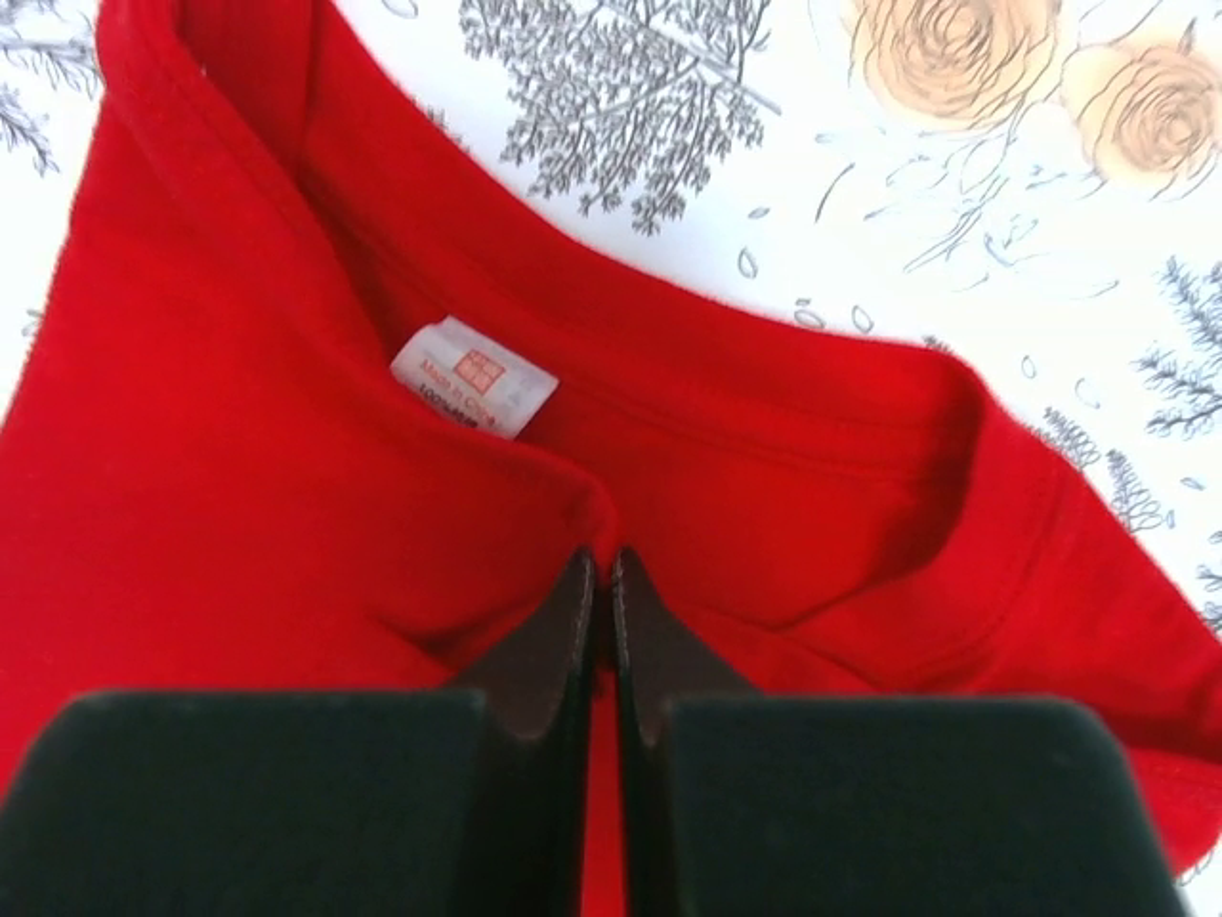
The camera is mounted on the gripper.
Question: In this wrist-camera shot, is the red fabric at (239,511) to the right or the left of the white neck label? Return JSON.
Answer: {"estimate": "left"}

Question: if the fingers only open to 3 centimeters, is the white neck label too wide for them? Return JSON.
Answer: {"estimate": false}

